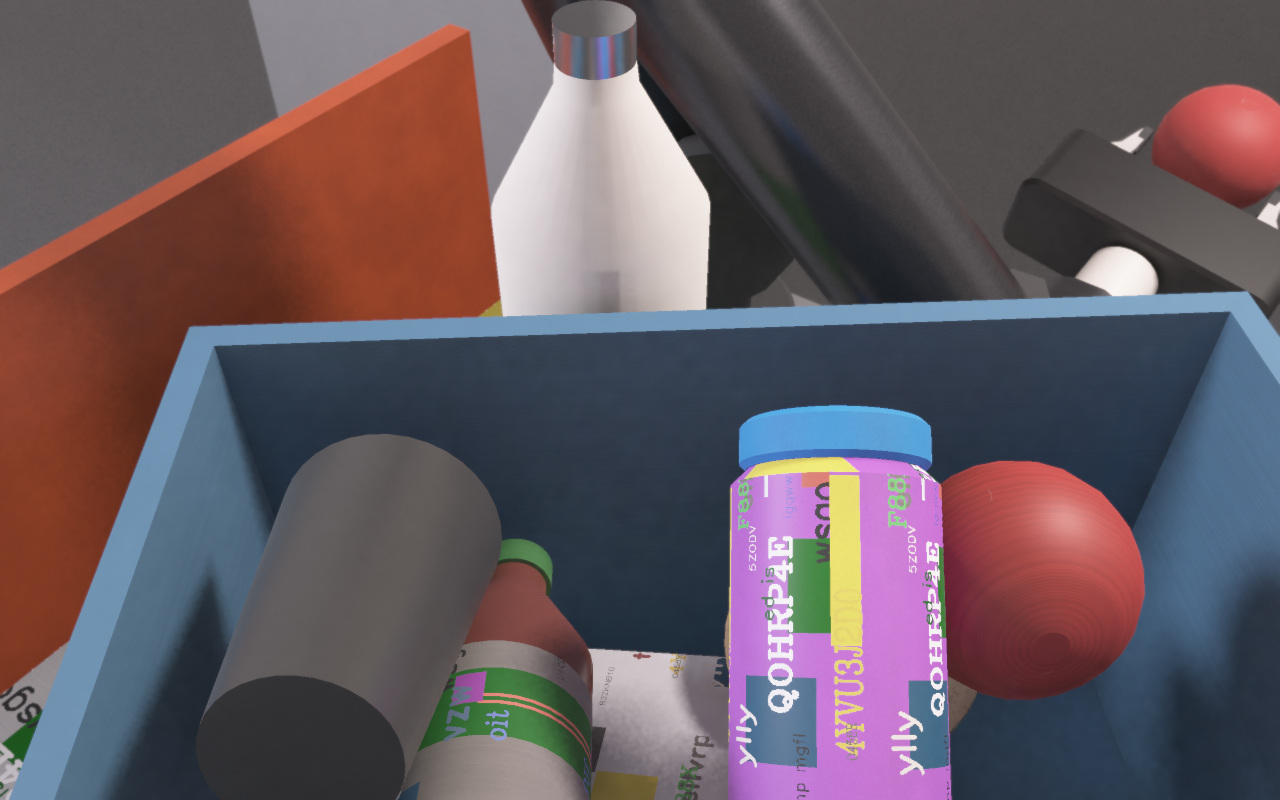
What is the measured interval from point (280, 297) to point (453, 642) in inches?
20.28

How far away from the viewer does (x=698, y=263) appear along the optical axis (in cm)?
45.0

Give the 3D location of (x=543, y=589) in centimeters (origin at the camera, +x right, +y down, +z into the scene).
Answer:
(-3.9, 7.6, 45.7)

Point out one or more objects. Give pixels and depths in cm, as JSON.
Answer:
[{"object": "jar", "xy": [837, 610], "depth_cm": 31.0}, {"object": "cup", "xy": [350, 624], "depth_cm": 30.0}]

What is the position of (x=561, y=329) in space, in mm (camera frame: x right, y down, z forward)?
(-29, -26, 419)

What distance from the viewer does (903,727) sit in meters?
0.306

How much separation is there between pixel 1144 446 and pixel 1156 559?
0.175 feet

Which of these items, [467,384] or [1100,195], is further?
[1100,195]

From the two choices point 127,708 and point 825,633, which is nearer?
point 825,633

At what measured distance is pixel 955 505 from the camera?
1.169 ft

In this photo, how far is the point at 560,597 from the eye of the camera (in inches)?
20.72

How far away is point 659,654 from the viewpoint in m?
0.445

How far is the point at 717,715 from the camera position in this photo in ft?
1.377

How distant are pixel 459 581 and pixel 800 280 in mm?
1991

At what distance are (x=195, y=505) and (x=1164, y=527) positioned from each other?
15.23 inches

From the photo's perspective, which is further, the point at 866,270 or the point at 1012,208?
the point at 1012,208

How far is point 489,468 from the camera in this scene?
464mm

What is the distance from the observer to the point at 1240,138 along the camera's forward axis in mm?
682
